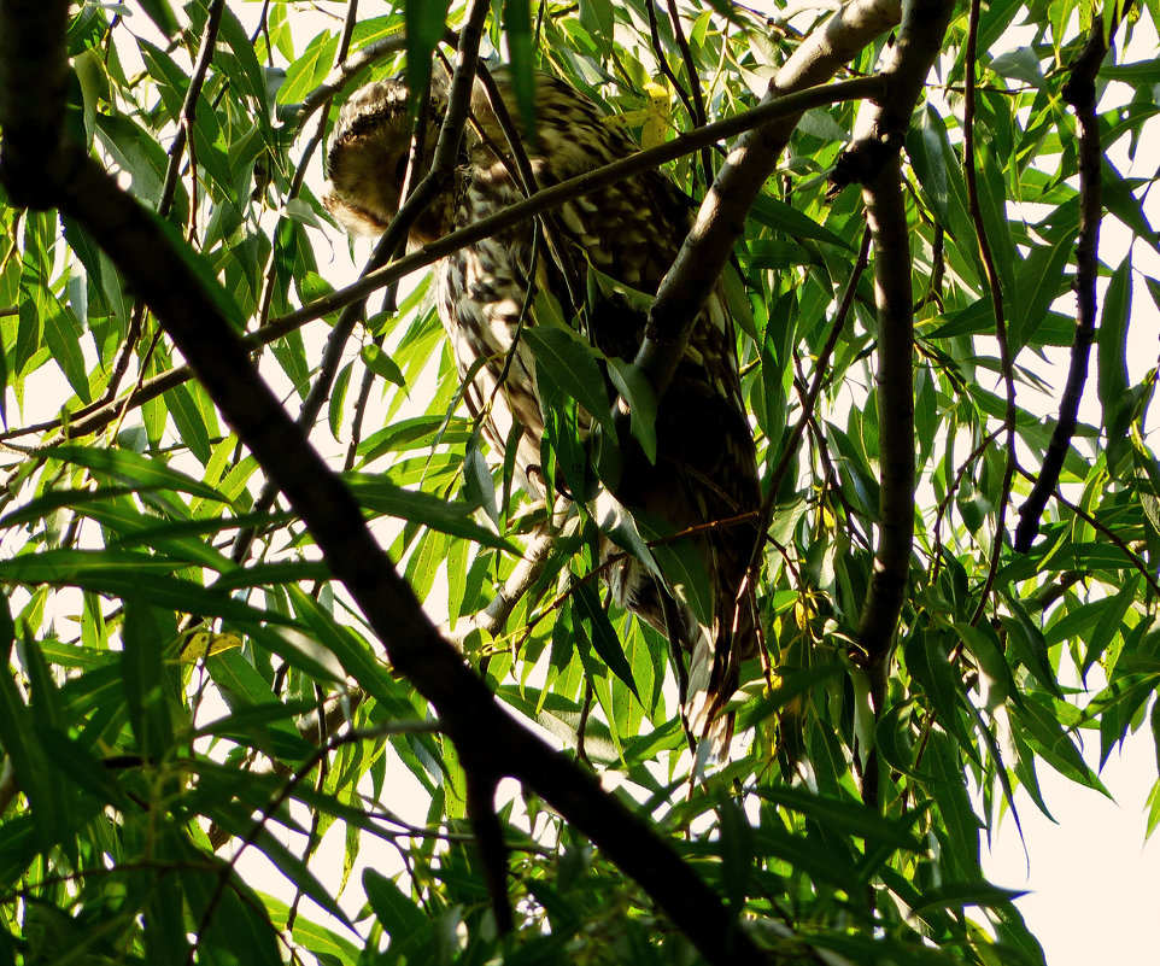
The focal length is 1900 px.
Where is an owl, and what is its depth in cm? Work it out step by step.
Pixel: (608, 321)
Edges: (434, 85), (753, 654)
Apparent size = sqrt((753 - 434)**2 + (654 - 85)**2) = 652 px
True size ~ 42.8 cm
Distance from the camera = focal length * true size / apparent size = 1900 * 42.8 / 652 = 124.7 cm
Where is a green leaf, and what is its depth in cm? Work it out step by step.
Pixel: (1115, 361)
Edges: (1113, 469), (1125, 259)
Apparent size = sqrt((1125 - 1113)**2 + (469 - 259)**2) = 210 px
True size ~ 10.9 cm
Distance from the camera = focal length * true size / apparent size = 1900 * 10.9 / 210 = 98.6 cm
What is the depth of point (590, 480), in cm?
98.3
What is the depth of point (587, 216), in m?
1.25
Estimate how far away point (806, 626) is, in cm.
94.1
